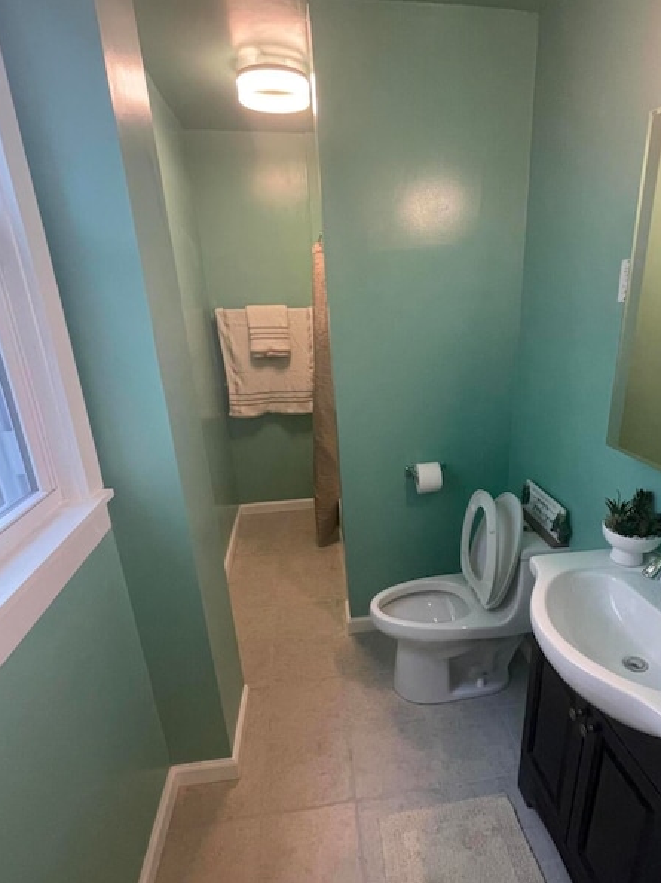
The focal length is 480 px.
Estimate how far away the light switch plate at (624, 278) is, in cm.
134.5
